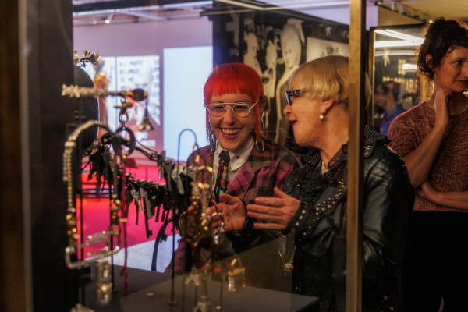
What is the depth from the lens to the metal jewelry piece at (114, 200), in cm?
101.9
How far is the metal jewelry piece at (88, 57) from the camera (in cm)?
108.4
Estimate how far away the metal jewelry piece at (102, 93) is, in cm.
102.5
